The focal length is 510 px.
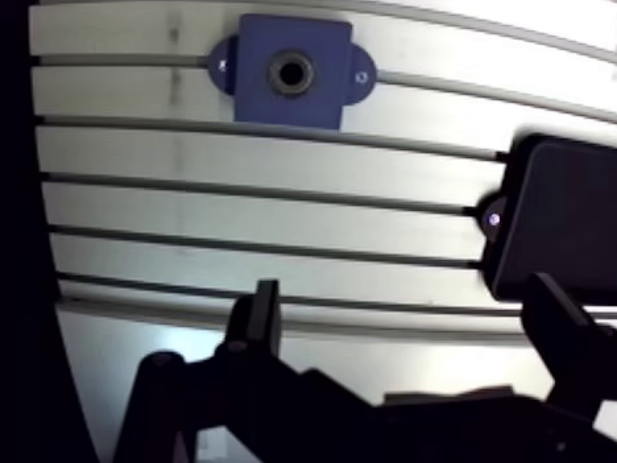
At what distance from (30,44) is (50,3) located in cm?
3.6

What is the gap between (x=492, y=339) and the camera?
46.1 cm

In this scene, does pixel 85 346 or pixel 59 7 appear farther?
pixel 85 346

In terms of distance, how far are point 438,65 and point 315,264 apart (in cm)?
19.0

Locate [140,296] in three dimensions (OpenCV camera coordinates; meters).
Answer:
(-0.154, 0.059, 0.444)

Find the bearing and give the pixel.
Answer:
(292, 71)

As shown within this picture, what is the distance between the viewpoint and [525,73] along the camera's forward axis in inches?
13.63

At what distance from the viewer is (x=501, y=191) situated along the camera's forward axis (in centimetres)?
39.1

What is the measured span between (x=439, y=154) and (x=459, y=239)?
78 millimetres

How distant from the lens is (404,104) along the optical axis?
361mm

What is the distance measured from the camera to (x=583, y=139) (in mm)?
369

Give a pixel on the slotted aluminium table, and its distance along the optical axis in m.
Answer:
[222, 228], 0.411 m

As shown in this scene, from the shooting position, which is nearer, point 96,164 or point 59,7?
point 59,7

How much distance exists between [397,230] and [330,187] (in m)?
0.067

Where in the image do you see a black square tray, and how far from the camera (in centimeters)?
(596, 222), 40.1 centimeters

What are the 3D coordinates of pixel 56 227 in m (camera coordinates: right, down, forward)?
(-0.227, -0.003, 0.415)

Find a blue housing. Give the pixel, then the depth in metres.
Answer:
(264, 100), 0.336 metres

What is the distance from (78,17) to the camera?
0.328m

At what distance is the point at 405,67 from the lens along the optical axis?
0.347 m

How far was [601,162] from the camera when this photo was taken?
0.374 m

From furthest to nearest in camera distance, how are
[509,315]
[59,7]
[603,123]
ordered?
1. [509,315]
2. [603,123]
3. [59,7]
